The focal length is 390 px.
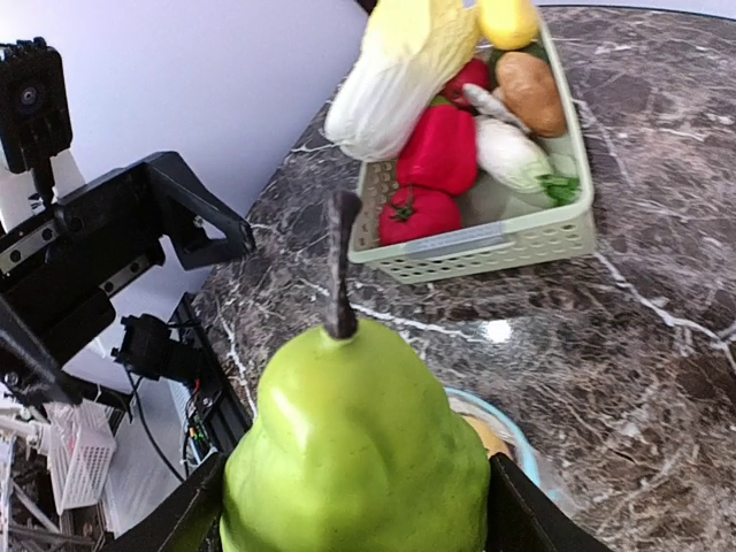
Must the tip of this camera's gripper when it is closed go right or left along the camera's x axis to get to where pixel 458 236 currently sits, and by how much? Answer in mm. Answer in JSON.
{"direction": "right", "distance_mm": 71}

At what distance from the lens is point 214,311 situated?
0.640 m

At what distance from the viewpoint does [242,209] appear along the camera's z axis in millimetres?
745

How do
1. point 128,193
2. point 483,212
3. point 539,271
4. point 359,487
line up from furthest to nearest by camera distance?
point 483,212 > point 539,271 > point 128,193 > point 359,487

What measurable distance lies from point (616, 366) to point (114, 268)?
0.332 meters

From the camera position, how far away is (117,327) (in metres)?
0.468

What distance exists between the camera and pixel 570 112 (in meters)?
0.250

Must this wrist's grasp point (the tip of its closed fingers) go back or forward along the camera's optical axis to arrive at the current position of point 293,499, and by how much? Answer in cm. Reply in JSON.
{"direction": "back", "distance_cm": 3.2}

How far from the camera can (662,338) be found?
0.222 m

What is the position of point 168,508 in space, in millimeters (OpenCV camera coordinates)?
(-38, 47, 64)

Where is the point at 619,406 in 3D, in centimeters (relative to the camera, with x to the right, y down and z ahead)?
(18.4, 9.1, 22.5)

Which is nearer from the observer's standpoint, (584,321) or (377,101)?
(584,321)

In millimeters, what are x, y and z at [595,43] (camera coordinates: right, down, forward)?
(284, -279, 355)

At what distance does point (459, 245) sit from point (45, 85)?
266mm

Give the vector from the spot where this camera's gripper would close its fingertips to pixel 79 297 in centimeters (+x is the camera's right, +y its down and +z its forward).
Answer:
(-14.5, -4.1, 7.7)

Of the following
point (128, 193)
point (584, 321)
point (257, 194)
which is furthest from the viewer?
point (257, 194)

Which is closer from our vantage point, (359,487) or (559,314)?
(359,487)

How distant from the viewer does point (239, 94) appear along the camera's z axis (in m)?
0.655

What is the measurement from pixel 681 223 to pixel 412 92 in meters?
0.258

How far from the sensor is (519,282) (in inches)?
12.54

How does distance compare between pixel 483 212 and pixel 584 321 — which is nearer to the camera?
pixel 584 321

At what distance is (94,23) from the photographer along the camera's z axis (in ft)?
1.499

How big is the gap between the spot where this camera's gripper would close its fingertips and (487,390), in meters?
0.233

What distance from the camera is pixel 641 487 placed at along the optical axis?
190mm

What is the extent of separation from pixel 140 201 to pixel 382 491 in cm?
19.2

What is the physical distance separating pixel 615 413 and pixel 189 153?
0.716m

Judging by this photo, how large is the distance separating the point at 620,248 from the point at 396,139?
0.213 metres
